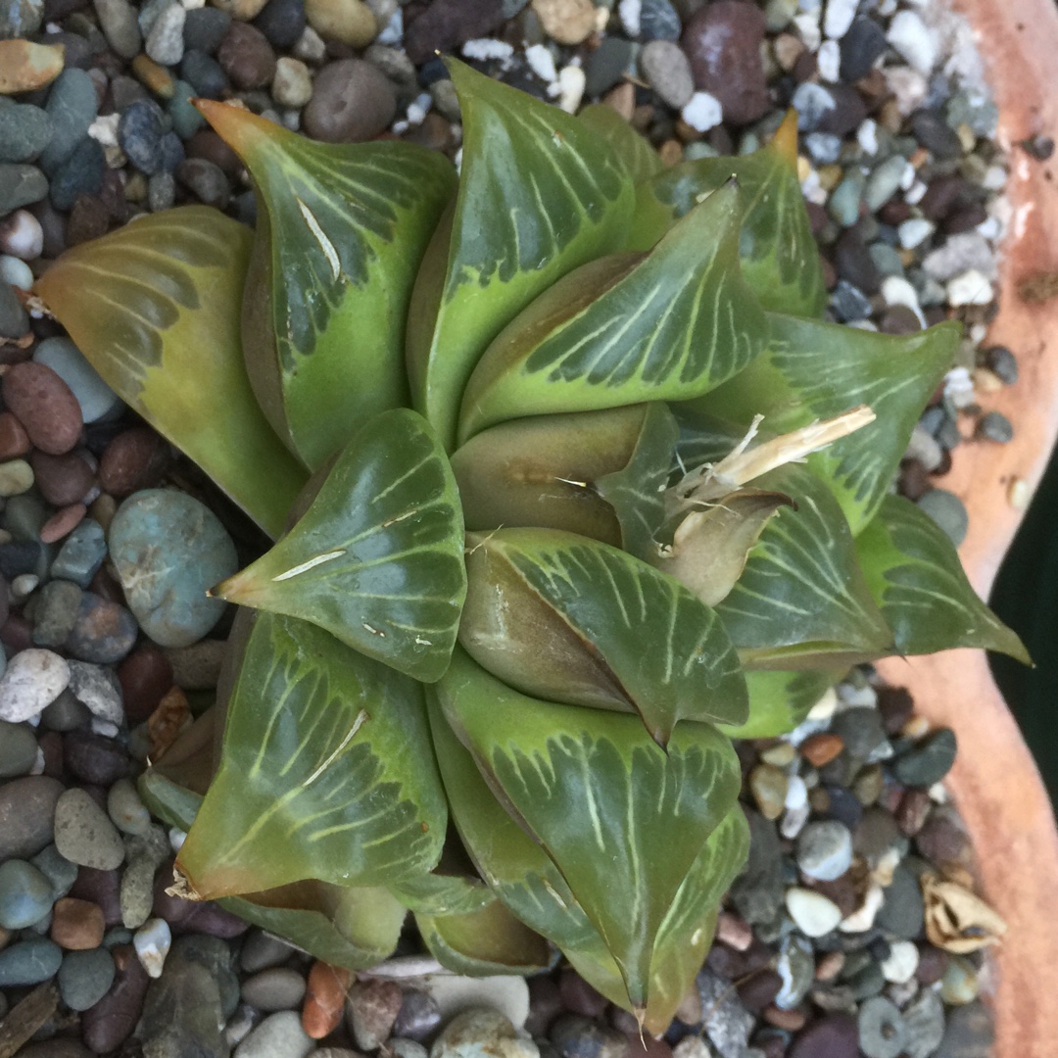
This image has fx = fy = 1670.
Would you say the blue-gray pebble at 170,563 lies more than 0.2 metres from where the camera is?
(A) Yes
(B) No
B
